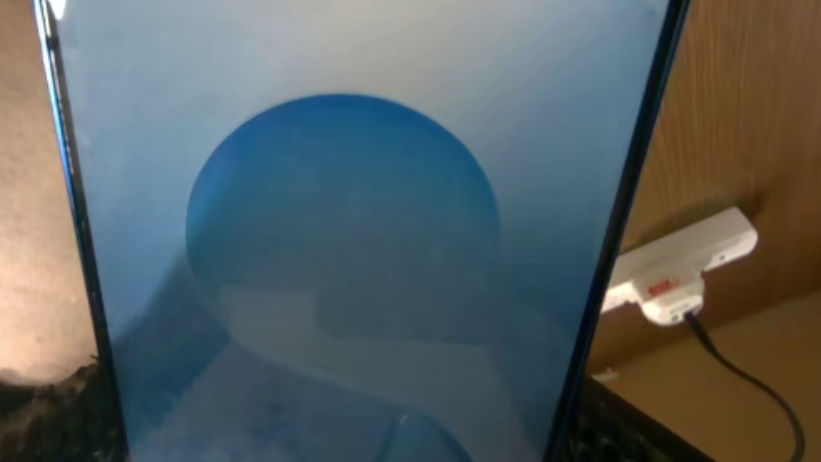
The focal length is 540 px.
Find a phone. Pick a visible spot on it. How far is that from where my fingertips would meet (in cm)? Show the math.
Where the fingertips would meet: pixel (343, 399), depth ≈ 9.5 cm
Phone: pixel (356, 79), depth ≈ 6.6 cm
Ahead = object depth − fingertip depth = 6.6 − 9.5 = -2.9 cm
Right of the fingertips ≈ 0.2 cm
Down from the fingertips ≈ -4.9 cm
Distance = √(ahead² + right² + down²) = √((-2.9)² + 0.2² + (-4.9)²) = 5.7 cm
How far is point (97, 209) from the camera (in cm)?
7.6
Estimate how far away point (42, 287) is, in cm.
31.9
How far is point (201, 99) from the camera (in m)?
0.07
